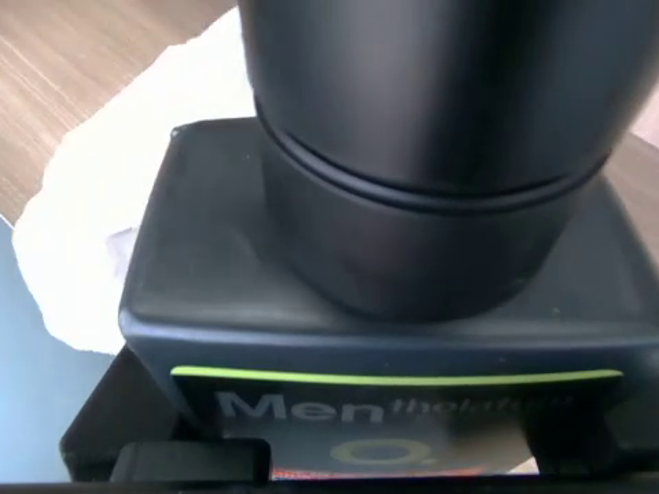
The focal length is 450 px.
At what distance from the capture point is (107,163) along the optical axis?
1.282 ft

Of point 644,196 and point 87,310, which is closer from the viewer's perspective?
point 87,310

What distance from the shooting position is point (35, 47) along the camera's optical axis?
1.674ft

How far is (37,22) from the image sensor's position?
0.524m

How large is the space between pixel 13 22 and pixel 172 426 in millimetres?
650

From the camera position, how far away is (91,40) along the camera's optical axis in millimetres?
514

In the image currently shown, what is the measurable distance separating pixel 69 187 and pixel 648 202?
1.827ft

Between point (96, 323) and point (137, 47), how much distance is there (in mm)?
357

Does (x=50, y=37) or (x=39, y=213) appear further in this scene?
(x=50, y=37)

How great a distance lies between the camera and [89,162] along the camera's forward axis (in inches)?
14.81

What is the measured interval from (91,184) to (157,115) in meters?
0.090

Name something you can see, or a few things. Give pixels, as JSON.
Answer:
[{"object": "bottle", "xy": [429, 247]}]

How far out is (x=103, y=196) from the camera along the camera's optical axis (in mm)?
389

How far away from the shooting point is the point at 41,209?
336 mm

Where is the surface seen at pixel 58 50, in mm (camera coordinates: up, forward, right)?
(230, 509, -317)

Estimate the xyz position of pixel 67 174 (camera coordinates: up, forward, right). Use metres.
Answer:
(0.059, 0.361, -0.216)

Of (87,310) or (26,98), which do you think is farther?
(26,98)

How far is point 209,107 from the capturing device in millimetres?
440
